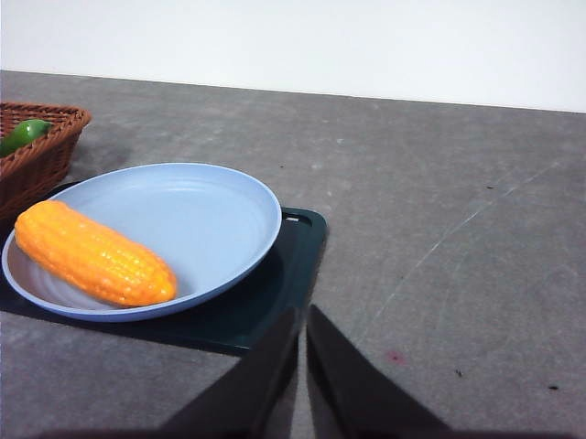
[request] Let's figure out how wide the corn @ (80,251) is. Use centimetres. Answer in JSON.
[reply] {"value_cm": 4.3}
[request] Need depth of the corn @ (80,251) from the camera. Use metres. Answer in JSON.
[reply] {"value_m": 0.264}
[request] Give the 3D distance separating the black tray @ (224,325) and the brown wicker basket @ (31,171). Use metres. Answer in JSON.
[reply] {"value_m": 0.249}
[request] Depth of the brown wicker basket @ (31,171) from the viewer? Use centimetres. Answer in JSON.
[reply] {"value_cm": 37.7}
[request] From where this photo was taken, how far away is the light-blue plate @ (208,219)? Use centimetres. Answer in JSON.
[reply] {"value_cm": 36.5}
